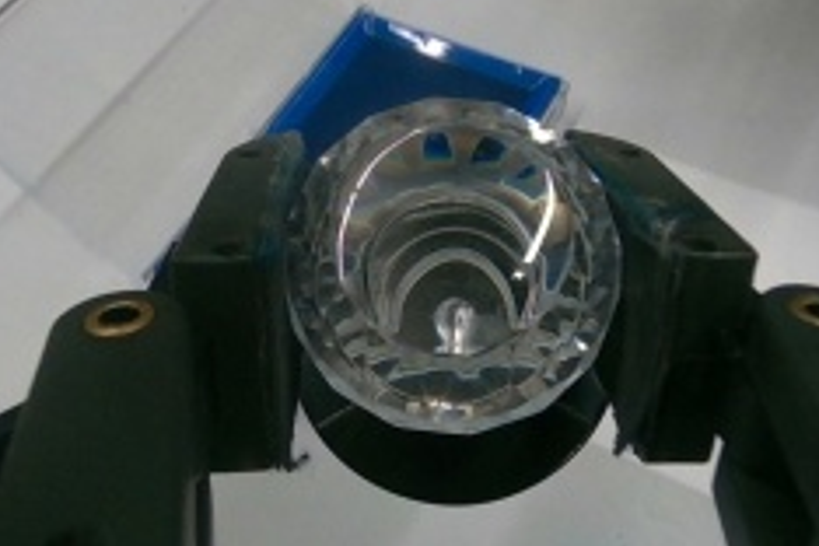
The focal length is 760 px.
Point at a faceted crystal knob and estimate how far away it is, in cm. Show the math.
Location: (449, 222)
Edges: (453, 103), (453, 432)
Size in pixels = 432 − 103 = 329 px
Actual size ≈ 4.2 cm
Depth = focal length × actual size / size in pixels = 760 × 4.2 / 329 = 9.7 cm
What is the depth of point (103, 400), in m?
0.066
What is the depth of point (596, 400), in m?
0.107
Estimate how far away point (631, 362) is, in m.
0.092
